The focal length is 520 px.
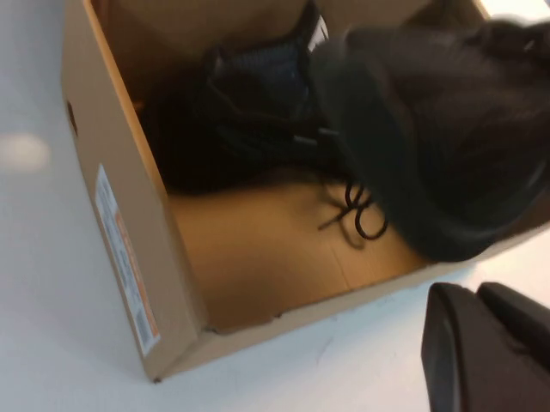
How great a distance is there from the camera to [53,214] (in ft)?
1.184

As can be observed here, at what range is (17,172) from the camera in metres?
0.364

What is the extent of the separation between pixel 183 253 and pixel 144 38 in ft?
0.679

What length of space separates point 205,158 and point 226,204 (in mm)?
49

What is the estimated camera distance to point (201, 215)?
0.395 metres

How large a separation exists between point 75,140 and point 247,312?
17.5 cm

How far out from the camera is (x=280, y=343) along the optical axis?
383 mm

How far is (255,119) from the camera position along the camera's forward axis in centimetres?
36.1

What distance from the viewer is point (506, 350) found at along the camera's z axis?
0.081m

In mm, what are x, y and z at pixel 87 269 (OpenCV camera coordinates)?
(-124, 35, 354)

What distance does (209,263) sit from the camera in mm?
380

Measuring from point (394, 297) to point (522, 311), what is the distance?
0.353 meters

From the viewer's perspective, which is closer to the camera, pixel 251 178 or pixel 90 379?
pixel 90 379

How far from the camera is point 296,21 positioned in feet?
1.222

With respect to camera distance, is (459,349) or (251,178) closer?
(459,349)

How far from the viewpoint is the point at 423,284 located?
458 millimetres

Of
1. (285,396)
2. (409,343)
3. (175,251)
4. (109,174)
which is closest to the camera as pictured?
(175,251)

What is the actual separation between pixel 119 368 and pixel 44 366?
0.044 m

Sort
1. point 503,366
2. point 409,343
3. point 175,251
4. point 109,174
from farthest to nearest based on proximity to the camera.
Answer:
point 409,343
point 109,174
point 175,251
point 503,366

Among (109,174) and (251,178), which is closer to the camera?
(109,174)

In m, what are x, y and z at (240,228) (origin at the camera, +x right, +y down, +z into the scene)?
(-0.025, 0.009, 0.402)

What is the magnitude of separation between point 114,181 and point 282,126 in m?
0.132

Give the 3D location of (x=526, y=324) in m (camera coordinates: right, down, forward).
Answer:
(0.043, 0.018, 0.090)
